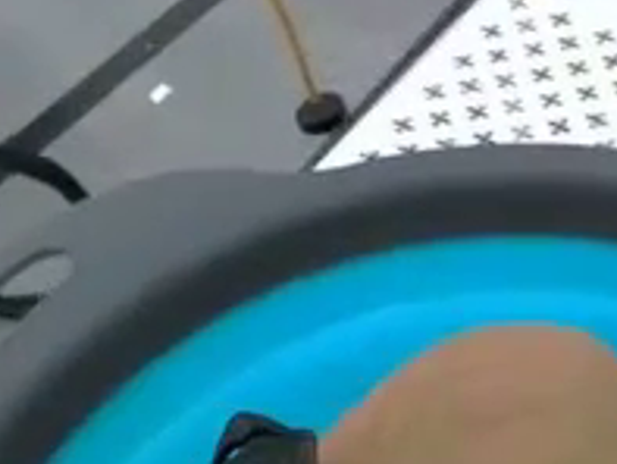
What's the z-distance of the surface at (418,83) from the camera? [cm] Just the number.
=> 31.6
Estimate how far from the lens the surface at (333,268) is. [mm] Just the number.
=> 190
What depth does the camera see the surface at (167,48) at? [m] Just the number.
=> 1.866
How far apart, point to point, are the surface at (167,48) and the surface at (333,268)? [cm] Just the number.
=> 172.7
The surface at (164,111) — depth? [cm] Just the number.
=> 176.8
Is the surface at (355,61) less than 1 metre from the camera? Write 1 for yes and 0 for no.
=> 0
